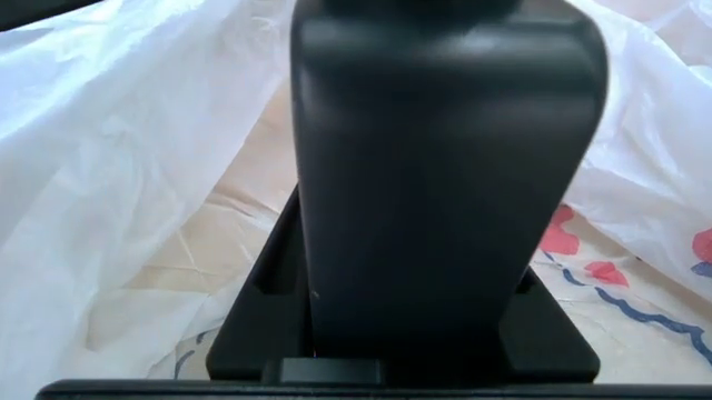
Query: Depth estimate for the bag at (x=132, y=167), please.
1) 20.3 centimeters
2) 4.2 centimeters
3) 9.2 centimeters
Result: 3
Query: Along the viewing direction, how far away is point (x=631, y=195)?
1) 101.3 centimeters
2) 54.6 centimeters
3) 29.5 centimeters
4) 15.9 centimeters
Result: 4
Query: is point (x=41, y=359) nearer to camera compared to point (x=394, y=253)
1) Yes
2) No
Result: 2
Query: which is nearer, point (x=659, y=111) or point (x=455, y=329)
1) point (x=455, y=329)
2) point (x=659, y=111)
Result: 1
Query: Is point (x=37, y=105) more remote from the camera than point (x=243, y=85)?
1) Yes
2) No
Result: 2
